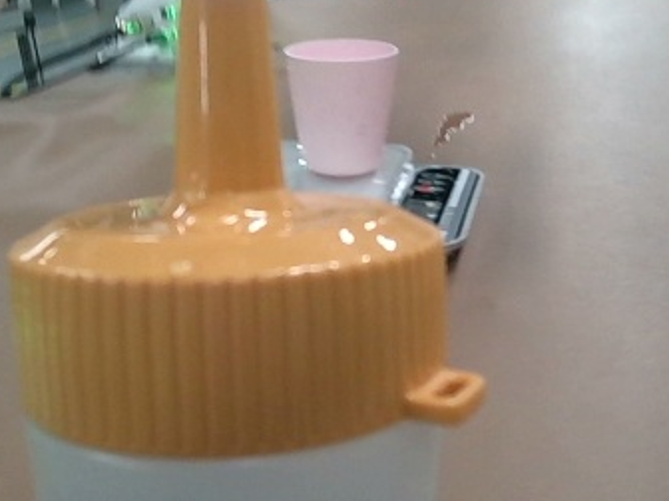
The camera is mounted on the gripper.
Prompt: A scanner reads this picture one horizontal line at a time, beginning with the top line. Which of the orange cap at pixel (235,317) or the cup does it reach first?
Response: the cup

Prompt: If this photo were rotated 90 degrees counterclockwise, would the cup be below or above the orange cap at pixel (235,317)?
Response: above

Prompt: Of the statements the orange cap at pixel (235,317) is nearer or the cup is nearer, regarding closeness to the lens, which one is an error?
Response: the cup is nearer

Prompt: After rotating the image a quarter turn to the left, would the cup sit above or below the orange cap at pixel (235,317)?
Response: above

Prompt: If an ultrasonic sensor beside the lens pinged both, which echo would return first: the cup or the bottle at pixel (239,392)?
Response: the bottle

